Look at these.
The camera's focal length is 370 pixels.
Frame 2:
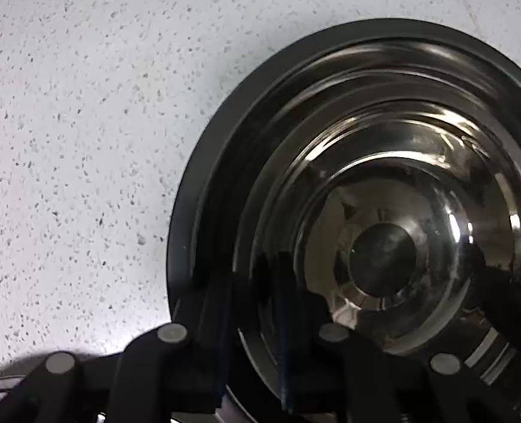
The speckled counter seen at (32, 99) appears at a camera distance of 15 cm.
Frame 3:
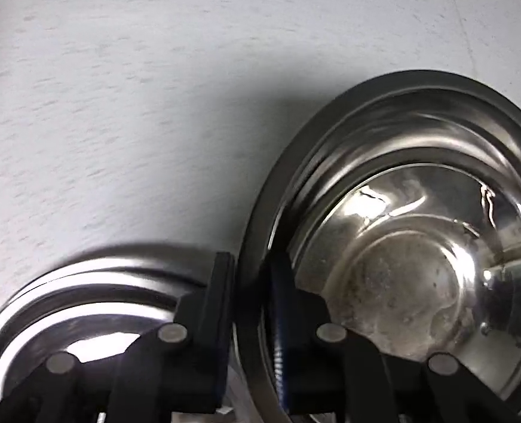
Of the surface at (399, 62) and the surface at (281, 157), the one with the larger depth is the surface at (399, 62).
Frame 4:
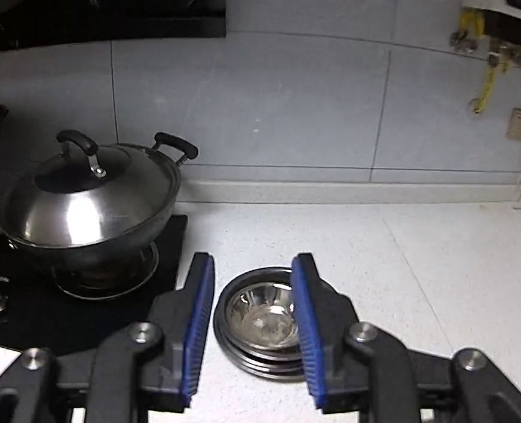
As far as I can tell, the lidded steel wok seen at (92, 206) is 44 cm from the camera.
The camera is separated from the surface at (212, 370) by 44 cm.
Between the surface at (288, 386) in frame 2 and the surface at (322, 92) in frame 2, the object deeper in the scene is the surface at (322, 92) in frame 2.
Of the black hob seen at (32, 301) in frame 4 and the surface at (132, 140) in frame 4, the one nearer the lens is the black hob seen at (32, 301) in frame 4.
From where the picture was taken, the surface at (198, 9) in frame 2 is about 15 cm away.
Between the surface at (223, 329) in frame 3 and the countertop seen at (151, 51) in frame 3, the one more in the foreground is the surface at (223, 329) in frame 3.
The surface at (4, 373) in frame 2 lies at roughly 14 cm from the camera.
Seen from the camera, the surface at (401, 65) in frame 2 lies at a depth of 14 cm.
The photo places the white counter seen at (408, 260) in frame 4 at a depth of 65 cm.
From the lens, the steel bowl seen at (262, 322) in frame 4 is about 51 cm away.
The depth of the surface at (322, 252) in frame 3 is 15 cm.
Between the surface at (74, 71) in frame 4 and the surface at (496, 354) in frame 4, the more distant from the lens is the surface at (74, 71) in frame 4.
